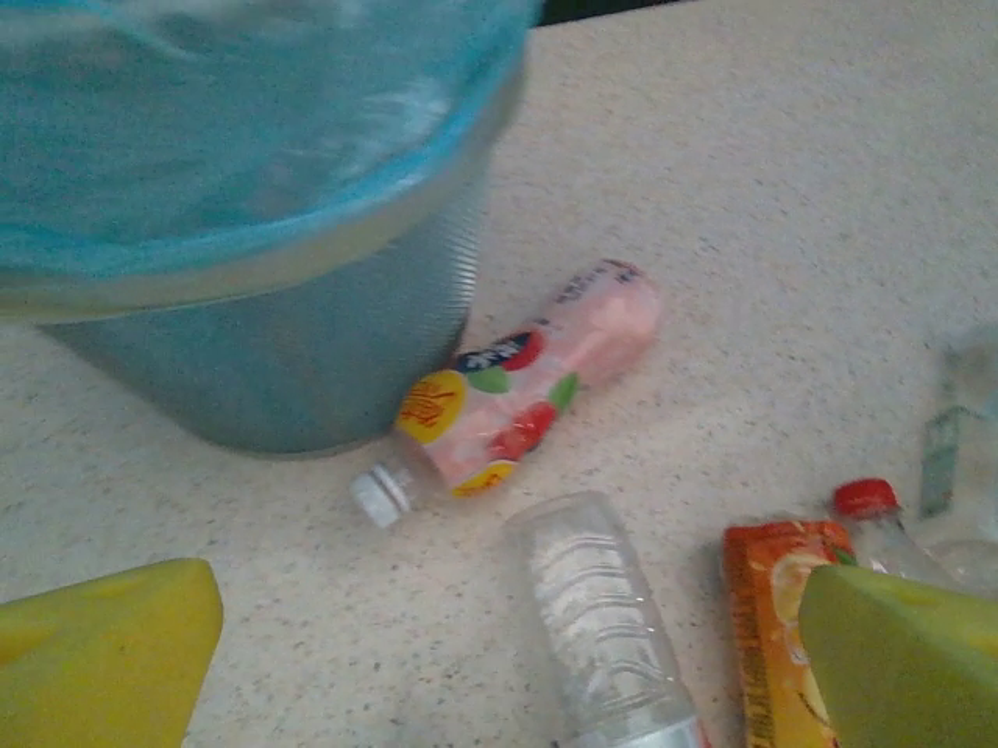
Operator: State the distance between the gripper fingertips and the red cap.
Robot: That's about 31.0 cm.
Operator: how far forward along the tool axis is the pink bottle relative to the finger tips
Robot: Roughly 19.1 cm ahead of the tips.
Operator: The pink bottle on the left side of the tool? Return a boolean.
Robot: true
